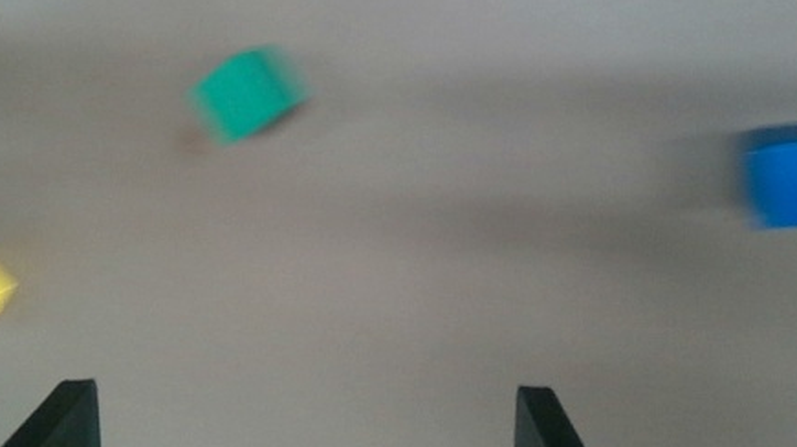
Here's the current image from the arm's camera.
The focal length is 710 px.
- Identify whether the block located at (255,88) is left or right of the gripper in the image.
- left
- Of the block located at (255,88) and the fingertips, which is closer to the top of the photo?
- the block located at (255,88)
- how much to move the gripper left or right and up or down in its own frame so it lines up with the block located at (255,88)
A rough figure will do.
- left: 2 in and up: 2 in
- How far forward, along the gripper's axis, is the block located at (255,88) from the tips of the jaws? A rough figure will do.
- ~13 in
